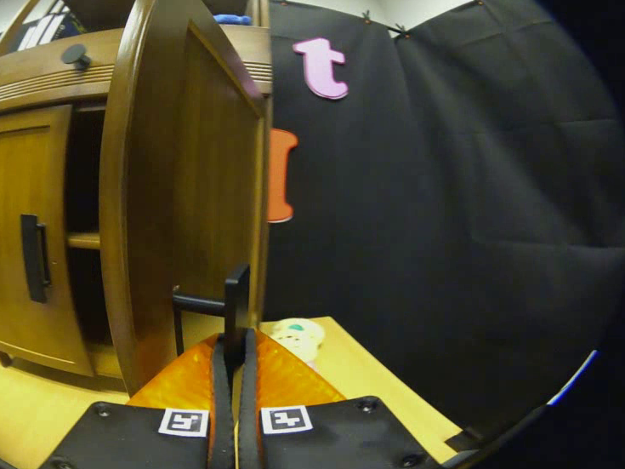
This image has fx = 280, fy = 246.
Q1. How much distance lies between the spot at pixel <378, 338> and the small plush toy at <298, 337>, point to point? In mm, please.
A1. About 599 mm

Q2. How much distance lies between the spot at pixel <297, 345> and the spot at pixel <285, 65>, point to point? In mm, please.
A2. About 1054 mm

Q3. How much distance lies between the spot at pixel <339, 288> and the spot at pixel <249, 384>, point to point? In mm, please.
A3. About 965 mm

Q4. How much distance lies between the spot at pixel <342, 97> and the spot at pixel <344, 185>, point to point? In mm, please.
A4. About 398 mm

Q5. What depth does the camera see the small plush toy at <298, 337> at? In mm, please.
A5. About 682 mm

